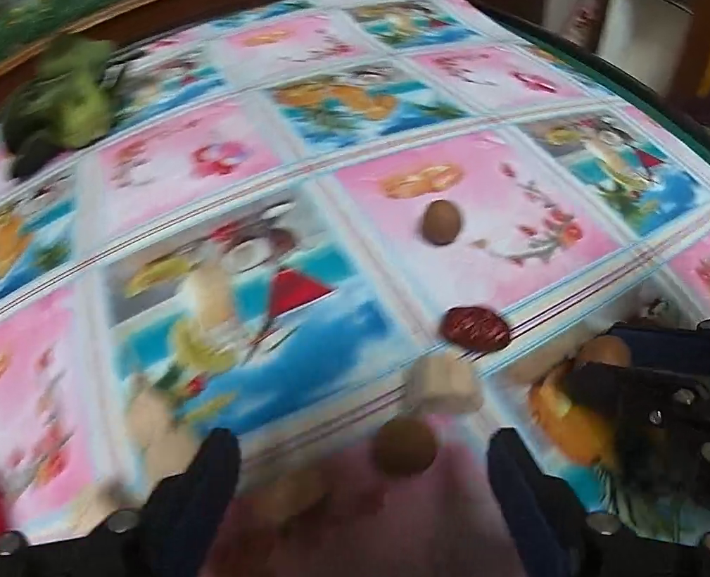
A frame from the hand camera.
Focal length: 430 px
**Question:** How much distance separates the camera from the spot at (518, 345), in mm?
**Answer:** 178 mm

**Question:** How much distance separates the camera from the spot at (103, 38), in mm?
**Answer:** 852 mm

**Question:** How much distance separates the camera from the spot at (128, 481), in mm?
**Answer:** 145 mm

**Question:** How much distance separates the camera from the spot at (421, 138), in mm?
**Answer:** 277 mm

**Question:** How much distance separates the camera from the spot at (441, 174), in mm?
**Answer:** 253 mm

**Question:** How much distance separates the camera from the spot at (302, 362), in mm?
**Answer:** 178 mm

